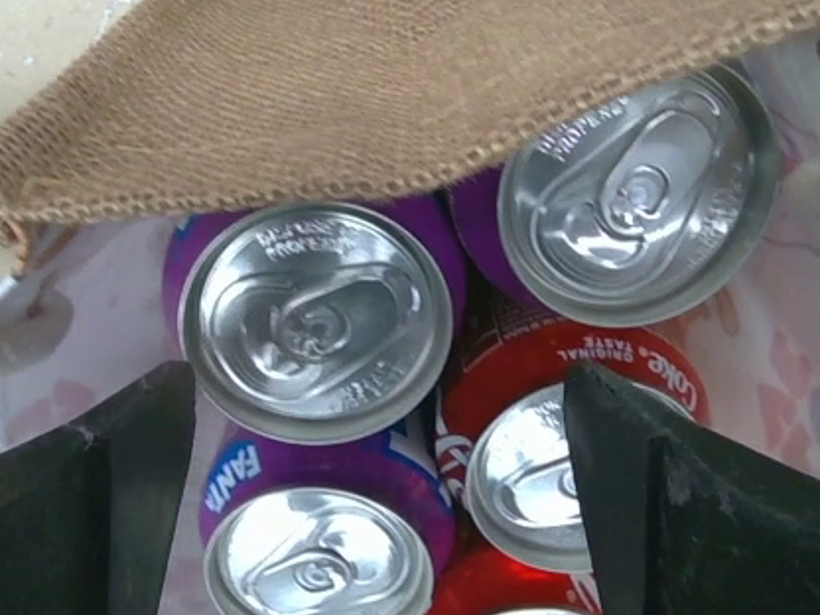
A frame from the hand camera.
Is the purple Fanta can at (318,322) left or right of the robot hand? Answer in a sentence.
Horizontally, the purple Fanta can at (318,322) is offset from the gripper to the left.
Looking down the gripper's axis, how far ahead of the tips is the purple Fanta can at (318,322) in cm? Roughly is fine. Answer in a sentence.
In the gripper's forward direction, the gap from the tips to the purple Fanta can at (318,322) measures 1 cm.
